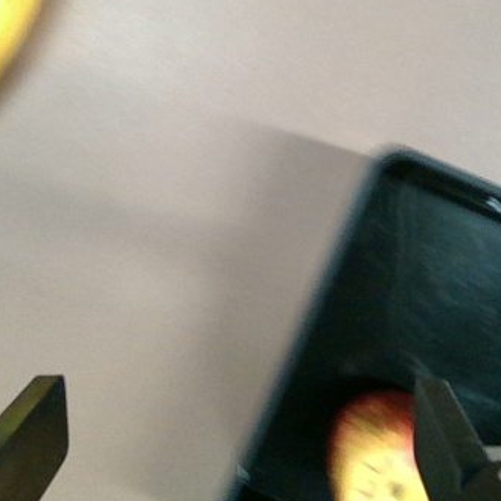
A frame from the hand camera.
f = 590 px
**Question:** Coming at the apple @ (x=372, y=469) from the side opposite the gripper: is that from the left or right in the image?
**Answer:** right

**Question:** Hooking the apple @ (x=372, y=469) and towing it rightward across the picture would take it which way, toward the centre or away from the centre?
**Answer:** away from the centre

